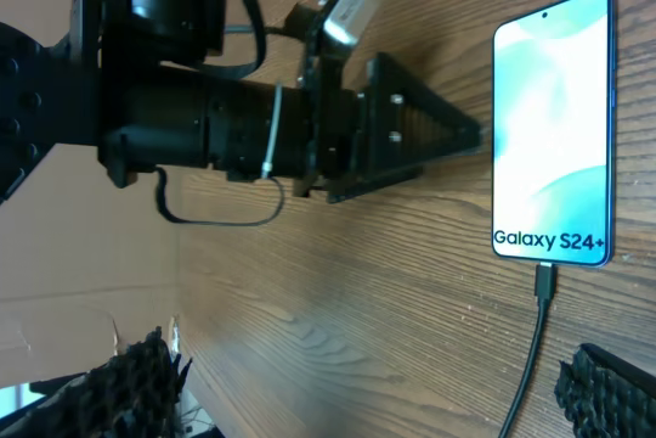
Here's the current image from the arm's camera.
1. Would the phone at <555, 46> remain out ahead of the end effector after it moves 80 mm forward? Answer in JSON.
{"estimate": true}
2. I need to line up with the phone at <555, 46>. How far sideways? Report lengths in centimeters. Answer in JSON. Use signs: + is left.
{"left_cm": -10.5}
